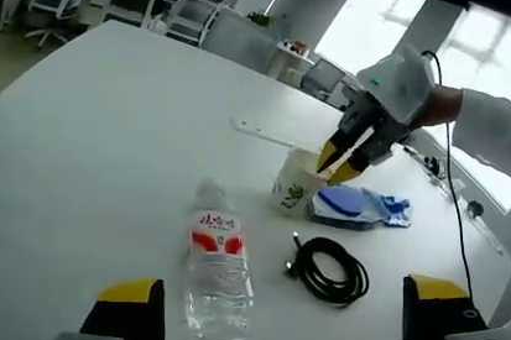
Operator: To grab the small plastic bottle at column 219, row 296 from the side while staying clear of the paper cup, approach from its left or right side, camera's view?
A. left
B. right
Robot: A.
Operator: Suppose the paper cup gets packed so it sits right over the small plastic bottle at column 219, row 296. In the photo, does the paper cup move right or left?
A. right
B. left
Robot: B.
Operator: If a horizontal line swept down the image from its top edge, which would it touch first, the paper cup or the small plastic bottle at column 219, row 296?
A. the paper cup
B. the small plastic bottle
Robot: A.
